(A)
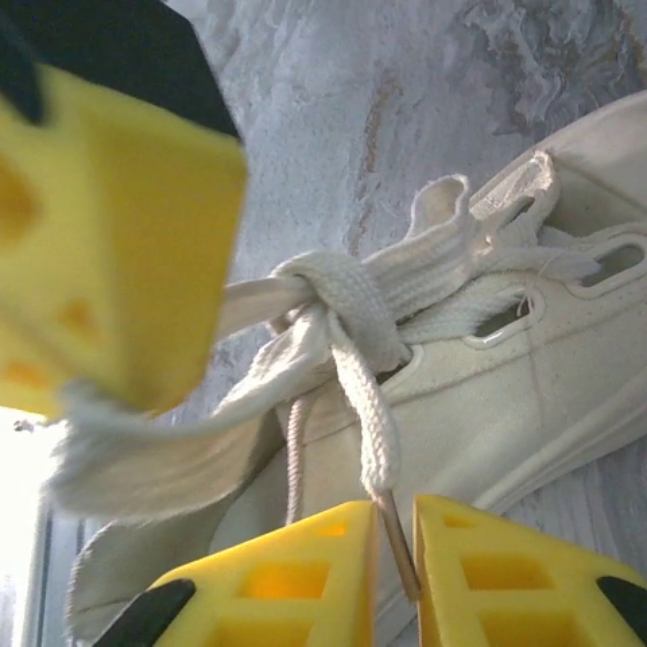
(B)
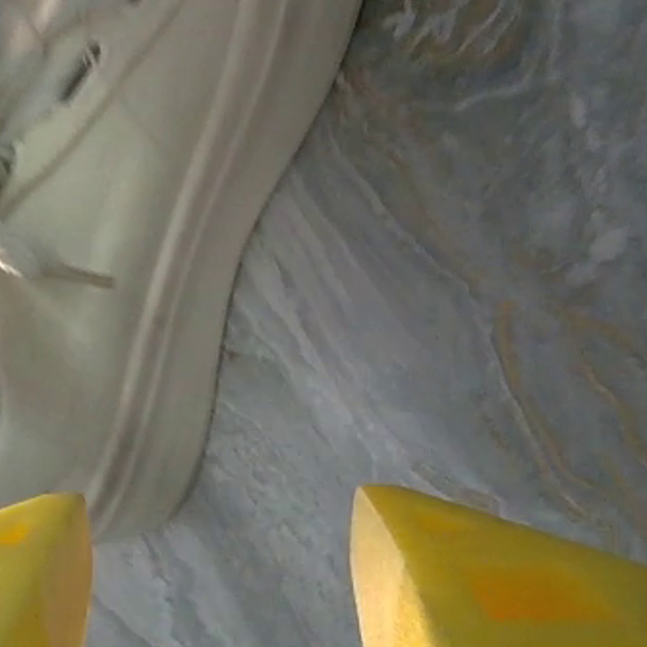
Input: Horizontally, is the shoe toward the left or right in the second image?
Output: Left
